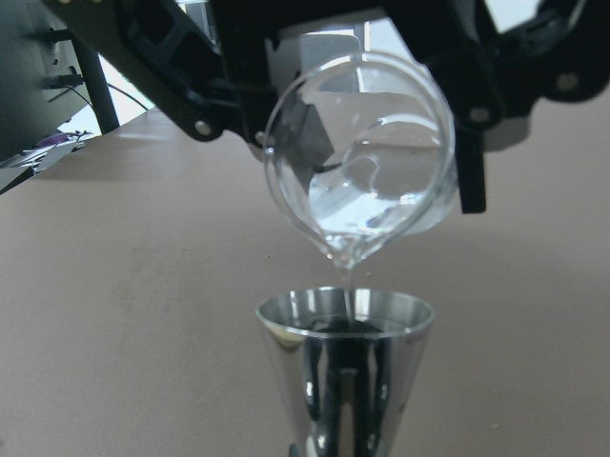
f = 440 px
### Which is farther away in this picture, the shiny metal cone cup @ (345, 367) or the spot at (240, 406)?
the spot at (240, 406)

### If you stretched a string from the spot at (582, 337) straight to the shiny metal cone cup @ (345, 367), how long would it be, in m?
approx. 0.293 m

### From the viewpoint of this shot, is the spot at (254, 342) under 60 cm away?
yes

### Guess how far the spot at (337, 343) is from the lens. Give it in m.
approx. 0.100 m

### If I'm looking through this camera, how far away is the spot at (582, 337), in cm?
approx. 31.9 cm

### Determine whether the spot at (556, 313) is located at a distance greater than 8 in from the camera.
yes

